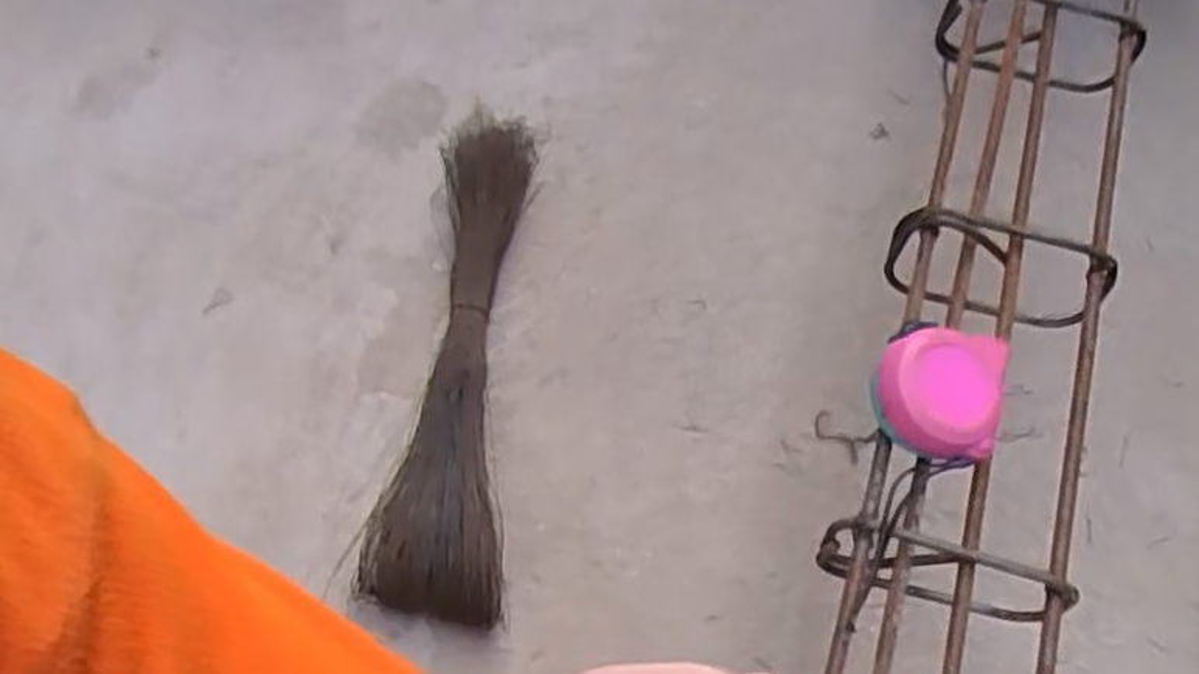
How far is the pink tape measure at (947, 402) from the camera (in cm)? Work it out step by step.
Edges: (939, 325), (939, 460)
Actual span: about 8.2 cm
Span in the image = 460 - 325 = 135 px
Focal length: about 1020 px
Depth = focal length * actual span / span in the image = 1020 * 8.2 / 135 = 62.0 cm
